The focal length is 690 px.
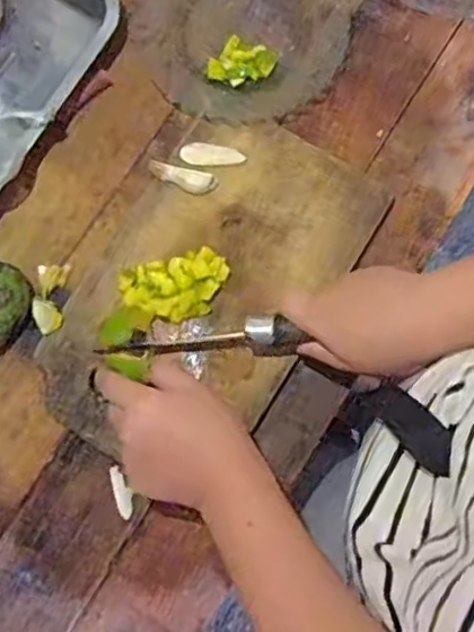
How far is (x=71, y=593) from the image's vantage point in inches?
21.73

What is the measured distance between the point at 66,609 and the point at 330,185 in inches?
15.43

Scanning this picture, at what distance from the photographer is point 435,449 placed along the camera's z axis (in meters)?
0.380

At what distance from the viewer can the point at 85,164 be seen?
59.0 centimetres

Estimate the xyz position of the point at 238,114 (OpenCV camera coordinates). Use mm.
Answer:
(2, -176, 575)

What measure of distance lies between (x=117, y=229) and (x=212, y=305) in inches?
4.18

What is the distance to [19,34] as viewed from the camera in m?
0.596

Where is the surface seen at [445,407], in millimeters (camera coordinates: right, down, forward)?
(118, 50, 396)

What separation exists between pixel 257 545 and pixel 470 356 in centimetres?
16.9

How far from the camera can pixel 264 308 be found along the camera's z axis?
0.549m

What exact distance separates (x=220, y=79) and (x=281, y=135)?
75 millimetres

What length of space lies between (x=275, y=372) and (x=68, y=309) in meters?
0.176

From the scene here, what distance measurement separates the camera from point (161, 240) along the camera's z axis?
0.566 m

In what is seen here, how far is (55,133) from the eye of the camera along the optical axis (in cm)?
58.5

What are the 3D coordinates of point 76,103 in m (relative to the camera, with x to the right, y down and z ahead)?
(-0.141, -0.189, 0.587)

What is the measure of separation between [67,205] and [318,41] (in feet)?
0.876

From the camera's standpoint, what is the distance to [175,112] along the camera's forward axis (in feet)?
1.926

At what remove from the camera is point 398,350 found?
440 mm
